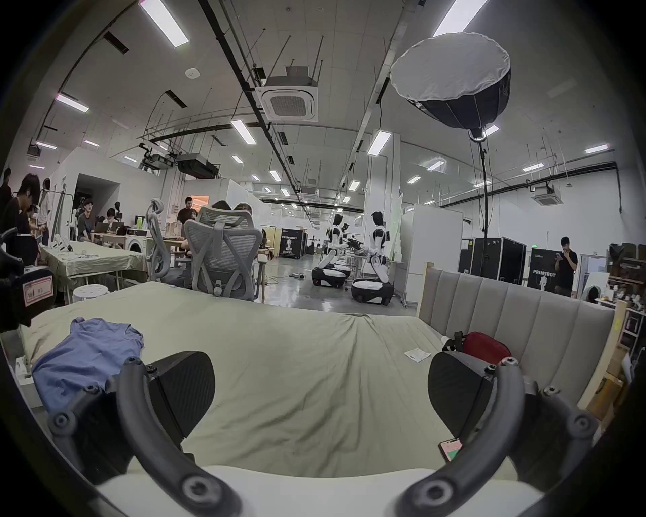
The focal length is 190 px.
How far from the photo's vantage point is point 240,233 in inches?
41.84

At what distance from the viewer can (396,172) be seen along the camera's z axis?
5.69 metres

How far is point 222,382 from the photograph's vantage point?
0.41 metres

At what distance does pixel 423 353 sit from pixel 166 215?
806.2cm

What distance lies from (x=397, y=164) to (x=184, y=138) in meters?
7.93

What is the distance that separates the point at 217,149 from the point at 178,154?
1.56m

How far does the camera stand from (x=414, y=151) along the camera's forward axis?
588.8cm

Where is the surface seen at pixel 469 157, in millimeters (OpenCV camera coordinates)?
(5519, -3801, 5141)

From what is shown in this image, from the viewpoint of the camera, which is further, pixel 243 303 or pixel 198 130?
pixel 198 130

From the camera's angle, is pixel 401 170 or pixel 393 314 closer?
pixel 393 314

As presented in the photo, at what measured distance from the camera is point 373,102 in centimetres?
322.3

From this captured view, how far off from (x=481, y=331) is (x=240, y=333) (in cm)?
102.6

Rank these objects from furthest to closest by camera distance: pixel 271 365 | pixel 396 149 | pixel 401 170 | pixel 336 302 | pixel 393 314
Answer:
pixel 401 170, pixel 396 149, pixel 336 302, pixel 393 314, pixel 271 365

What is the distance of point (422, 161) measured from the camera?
6006 mm

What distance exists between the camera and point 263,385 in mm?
446

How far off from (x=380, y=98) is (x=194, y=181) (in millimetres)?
6985

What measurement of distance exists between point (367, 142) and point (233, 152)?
5.19 meters

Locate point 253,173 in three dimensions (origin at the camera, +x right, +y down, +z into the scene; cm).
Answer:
(-295.8, -362.9, 734.1)

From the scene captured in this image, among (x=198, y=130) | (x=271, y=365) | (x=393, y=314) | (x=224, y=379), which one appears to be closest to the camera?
(x=224, y=379)

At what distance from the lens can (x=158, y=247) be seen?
4.166 ft

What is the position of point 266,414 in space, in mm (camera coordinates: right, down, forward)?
(-134, 370, 343)

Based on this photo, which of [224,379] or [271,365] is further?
[271,365]

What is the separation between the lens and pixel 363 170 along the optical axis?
6.63 metres
